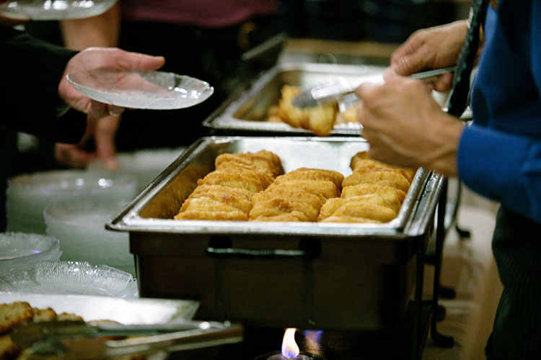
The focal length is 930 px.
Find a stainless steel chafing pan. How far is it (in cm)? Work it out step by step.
Pixel: (277, 249)
Edges: (107, 226), (412, 261)
Size in pixels = √((412 - 107)² + (261 - 226)²) = 307 px
True size ≈ 32.8 cm
Distance = focal length × true size / size in pixels = 930 × 32.8 / 307 = 99.4 cm
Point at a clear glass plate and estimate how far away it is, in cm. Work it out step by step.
Pixel: (141, 88)
Edges: (68, 80), (210, 94)
Size in pixels = √((210 - 68)² + (94 - 80)²) = 143 px
True size ≈ 19.1 cm
Distance = focal length × true size / size in pixels = 930 × 19.1 / 143 = 124.2 cm
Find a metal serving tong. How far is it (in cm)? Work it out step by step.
Pixel: (350, 88)
Edges: (292, 101), (455, 66)
Size in pixels = √((455 - 292)² + (101 - 66)²) = 167 px
True size ≈ 21.0 cm
Distance = focal length × true size / size in pixels = 930 × 21.0 / 167 = 116.9 cm
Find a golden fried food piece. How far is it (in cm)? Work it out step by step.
Pixel: (361, 199)
Edges: (321, 208), (399, 202)
Size in pixels = √((399 - 321)² + (208 - 202)²) = 78 px
True size ≈ 9.1 cm
Distance = focal length × true size / size in pixels = 930 × 9.1 / 78 = 108.5 cm
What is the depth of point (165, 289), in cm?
101.5
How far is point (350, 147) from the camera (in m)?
1.297
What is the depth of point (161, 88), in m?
1.257
